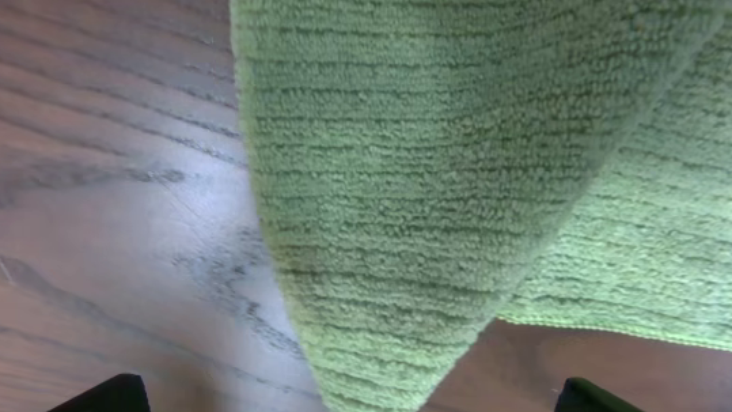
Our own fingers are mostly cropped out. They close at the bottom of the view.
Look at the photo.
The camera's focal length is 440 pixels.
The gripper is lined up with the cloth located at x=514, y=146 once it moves 0.045 m to the right and 0.044 m up.
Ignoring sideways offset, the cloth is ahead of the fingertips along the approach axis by 0.046 m.
